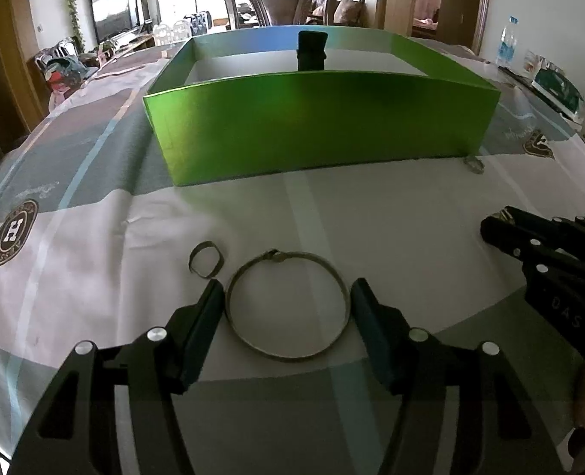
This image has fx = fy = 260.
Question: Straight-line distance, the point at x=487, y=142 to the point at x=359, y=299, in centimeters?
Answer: ~26.7 cm

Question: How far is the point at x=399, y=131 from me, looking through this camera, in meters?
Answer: ~0.171 m

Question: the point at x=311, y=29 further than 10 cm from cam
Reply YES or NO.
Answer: YES

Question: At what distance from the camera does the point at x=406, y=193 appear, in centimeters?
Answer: ~17.3 cm

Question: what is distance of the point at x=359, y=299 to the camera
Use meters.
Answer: ~0.109 m

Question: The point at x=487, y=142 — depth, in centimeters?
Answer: ~22.9 cm

